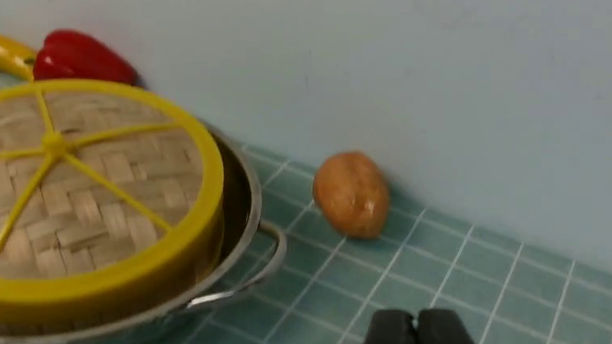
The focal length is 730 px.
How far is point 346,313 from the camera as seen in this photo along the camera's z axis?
1.835ft

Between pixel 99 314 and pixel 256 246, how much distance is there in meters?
0.166

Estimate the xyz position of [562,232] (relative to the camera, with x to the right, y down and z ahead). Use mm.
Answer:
(228, 54, 627)

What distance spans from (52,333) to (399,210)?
0.316m

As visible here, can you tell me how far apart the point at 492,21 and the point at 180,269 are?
29.7 cm

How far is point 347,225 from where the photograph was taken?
0.609 m

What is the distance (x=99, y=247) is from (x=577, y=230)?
39.4 cm

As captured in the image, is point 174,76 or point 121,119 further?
point 174,76

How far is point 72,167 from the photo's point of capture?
52.5 cm

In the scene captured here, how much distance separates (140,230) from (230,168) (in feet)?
0.373

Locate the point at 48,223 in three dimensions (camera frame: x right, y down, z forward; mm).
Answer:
(-164, 33, 492)

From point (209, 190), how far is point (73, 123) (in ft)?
0.376

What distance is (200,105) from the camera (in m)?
0.744

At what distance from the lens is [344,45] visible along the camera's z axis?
0.629 meters

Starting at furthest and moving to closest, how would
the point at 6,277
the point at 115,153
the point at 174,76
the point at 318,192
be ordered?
1. the point at 174,76
2. the point at 318,192
3. the point at 115,153
4. the point at 6,277

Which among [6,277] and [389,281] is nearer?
[6,277]

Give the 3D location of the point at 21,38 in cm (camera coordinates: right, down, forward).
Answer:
(-29.5, -13.9, 80.6)

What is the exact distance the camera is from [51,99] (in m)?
0.580

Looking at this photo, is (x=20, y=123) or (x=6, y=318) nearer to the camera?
(x=6, y=318)

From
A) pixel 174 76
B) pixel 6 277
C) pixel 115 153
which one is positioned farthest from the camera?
pixel 174 76

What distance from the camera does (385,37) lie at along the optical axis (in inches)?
23.88

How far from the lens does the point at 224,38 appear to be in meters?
0.685

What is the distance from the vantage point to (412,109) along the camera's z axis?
0.631m
